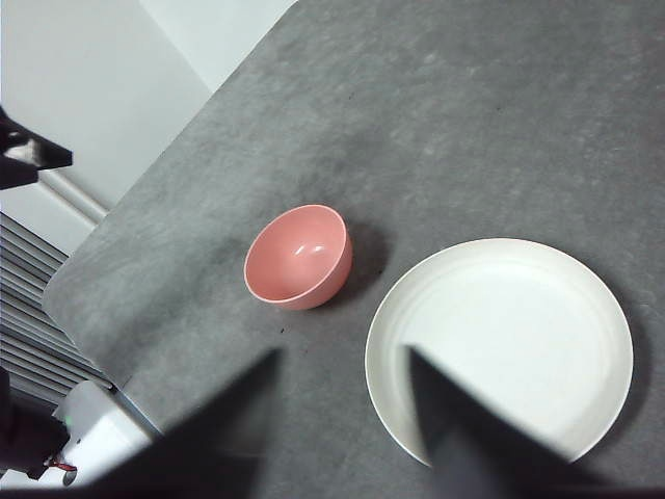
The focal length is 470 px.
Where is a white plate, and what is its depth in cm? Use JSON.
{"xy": [511, 316], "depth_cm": 39.5}
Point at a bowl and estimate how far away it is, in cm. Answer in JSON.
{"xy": [298, 259], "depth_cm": 53.0}
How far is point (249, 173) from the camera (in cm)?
70.2
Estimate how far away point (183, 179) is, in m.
0.775
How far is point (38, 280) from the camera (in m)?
1.454
